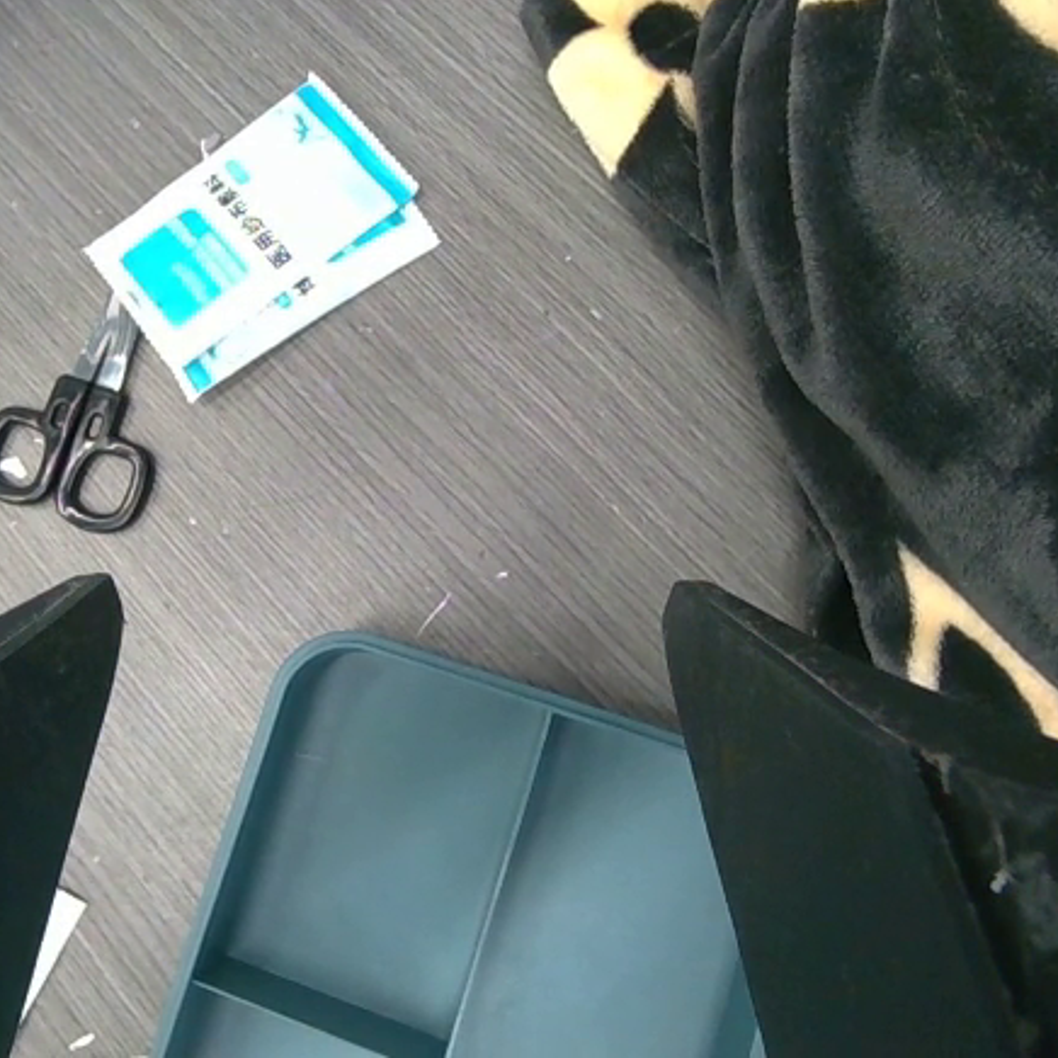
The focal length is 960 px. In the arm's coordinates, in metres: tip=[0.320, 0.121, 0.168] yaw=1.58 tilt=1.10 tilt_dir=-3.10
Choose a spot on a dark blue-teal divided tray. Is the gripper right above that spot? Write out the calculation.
Dark blue-teal divided tray: at (467, 869)
Where the gripper would land: (428, 648)
Gap right in the image ≈ 0.010 m
Gap up in the image ≈ -0.065 m
Image right, in the arm's axes = (cos(yaw), sin(yaw)) = (cos(1.58), sin(1.58)) = (-0.009, 1.000)
Image up, in the arm's axes = (-sin(yaw), cos(yaw)) = (-1.000, -0.009)
Move = gap right * image right + gap up * image up = 0.010 * (-0.009, 1.000) + (-0.065) * (-1.000, -0.009) = (0.065, 0.011) m
Target = tip + move = (0.320, 0.121) + (0.065, 0.011) = (0.385, 0.132) m
Distance to move = sqrt(0.065^2 + 0.011^2) = 0.066 m
Lined up (within 0.02 m)? 0.066 >= 0.02, so no
